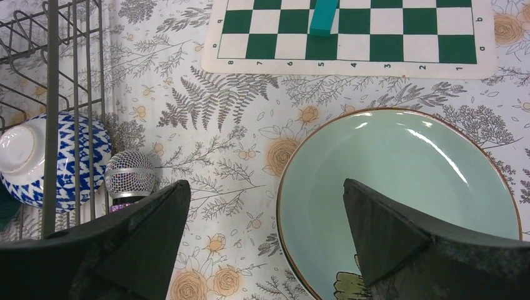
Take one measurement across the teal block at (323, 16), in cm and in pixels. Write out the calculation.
True size ≈ 2.5 cm
Edge pixels: (313, 14), (334, 19)
Size in the image = √((334 − 313)² + (19 − 14)²) = 22 px
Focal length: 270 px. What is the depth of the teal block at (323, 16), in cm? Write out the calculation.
Depth = focal length × true size ÷ size in the image = 270 × 2.5 ÷ 22 = 30.7 cm
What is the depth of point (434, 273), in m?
0.068
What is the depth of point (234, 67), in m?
0.337
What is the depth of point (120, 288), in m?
0.080
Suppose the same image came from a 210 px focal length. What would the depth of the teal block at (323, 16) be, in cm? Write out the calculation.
Depth = focal length × true size ÷ size in the image = 210 × 2.5 ÷ 22 = 23.9 cm
